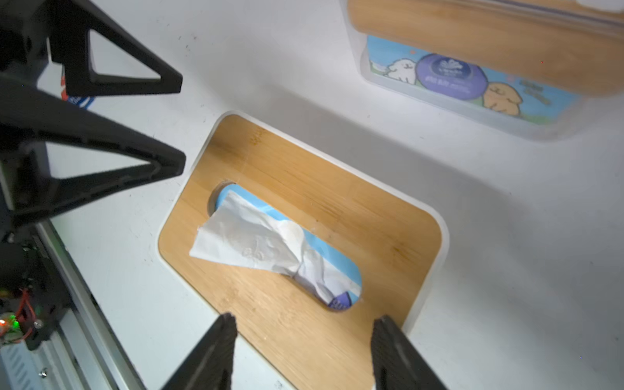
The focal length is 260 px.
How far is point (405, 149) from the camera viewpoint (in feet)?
0.744

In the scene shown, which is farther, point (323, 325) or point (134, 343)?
point (134, 343)

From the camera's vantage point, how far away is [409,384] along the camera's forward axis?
0.217 ft

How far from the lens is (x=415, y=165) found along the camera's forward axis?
22.3cm

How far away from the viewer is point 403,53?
0.193 m

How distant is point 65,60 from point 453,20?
0.245 meters

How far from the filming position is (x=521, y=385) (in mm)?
182

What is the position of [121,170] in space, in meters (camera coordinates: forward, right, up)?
(0.137, -0.105, 0.012)

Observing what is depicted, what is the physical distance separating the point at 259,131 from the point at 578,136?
0.227m

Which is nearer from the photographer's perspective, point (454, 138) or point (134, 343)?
point (454, 138)

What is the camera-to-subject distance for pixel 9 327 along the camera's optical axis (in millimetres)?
302

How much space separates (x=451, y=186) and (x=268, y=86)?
20.0 cm

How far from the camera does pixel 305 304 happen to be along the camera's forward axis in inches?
6.10

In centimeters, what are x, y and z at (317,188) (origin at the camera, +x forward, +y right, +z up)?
(16.6, 0.3, 0.4)

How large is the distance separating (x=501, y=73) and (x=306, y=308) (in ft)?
0.587

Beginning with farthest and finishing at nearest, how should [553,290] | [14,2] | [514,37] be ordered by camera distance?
1. [553,290]
2. [514,37]
3. [14,2]

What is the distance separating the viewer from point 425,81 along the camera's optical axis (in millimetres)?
211
